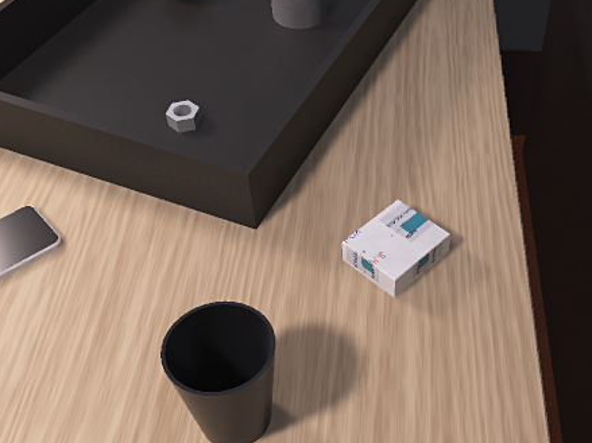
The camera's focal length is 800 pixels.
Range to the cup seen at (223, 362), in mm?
657mm
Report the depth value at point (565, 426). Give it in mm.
1545mm
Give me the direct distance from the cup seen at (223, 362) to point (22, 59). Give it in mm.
546mm
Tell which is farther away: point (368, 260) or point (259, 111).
point (259, 111)
